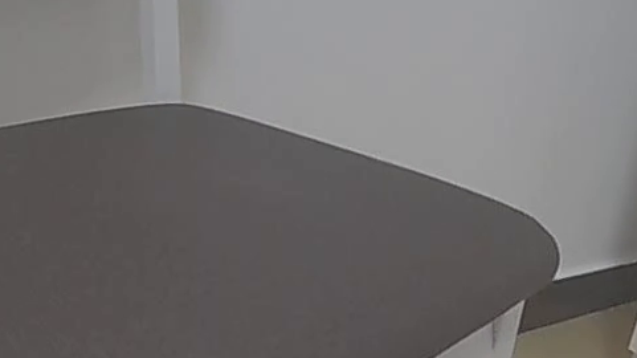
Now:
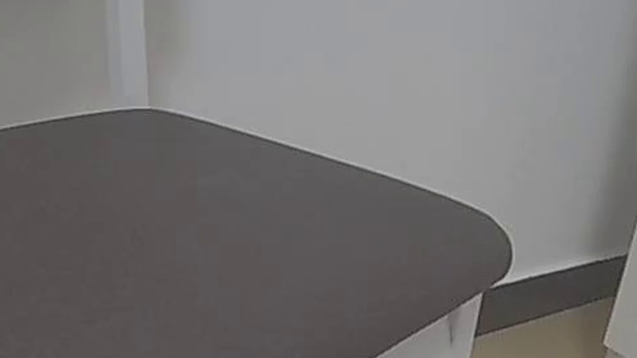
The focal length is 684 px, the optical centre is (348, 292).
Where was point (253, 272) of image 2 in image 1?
[303, 272]
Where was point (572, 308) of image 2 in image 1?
[597, 311]
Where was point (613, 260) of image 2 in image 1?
out of view
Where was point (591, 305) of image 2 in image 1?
[616, 309]
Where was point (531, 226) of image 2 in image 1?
[567, 228]
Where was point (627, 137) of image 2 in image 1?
out of view
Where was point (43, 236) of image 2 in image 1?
[84, 231]
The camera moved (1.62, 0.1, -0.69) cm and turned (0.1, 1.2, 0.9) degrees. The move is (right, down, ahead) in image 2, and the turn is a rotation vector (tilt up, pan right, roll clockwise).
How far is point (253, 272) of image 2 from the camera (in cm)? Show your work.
Same point in image 1: (303, 272)
Lens distortion: small
With the camera's turn undone = (303, 272) rotated by (-0.1, -1.2, -0.9) degrees = (288, 274)
Parallax in x = 288 − 253 = 35 px
Pixels from centre = 288 − 348 = -60 px
Depth = (focal length × move right − pixels from centre × move ahead) ÷ parallax = (684 × 1.62 − (-60) × (-0.69)) ÷ 35 = (1108.08 − 41.4) ÷ 35 = 1066.68 ÷ 35 = 30.5 cm
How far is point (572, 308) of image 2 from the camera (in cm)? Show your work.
Same point in image 1: (597, 311)
Lens distortion: too large to triangulate
Depth ≈ 128.7 cm
